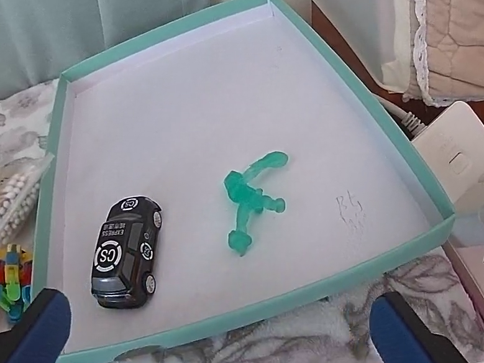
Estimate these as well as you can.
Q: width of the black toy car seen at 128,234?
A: about 3 centimeters
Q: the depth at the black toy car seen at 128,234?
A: about 21 centimeters
